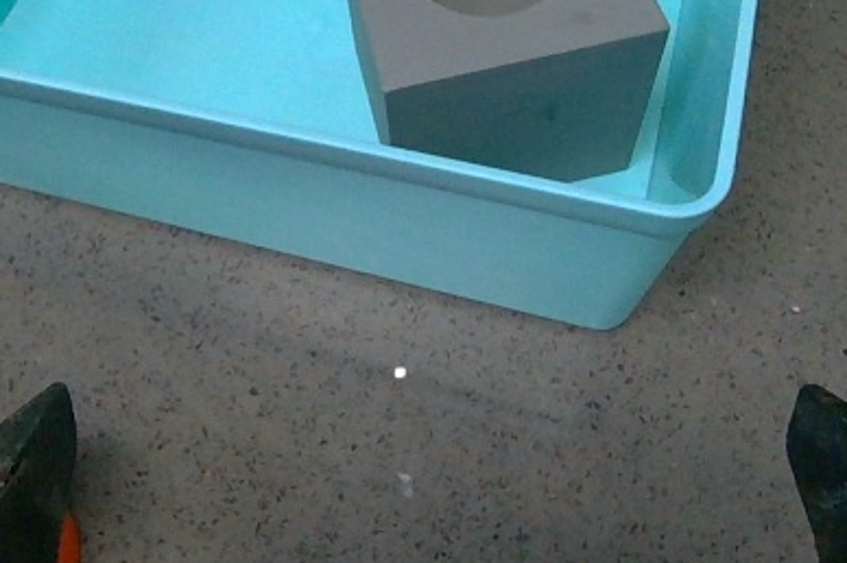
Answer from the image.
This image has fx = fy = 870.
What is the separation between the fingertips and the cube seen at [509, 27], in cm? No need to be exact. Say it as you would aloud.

Nineteen centimetres

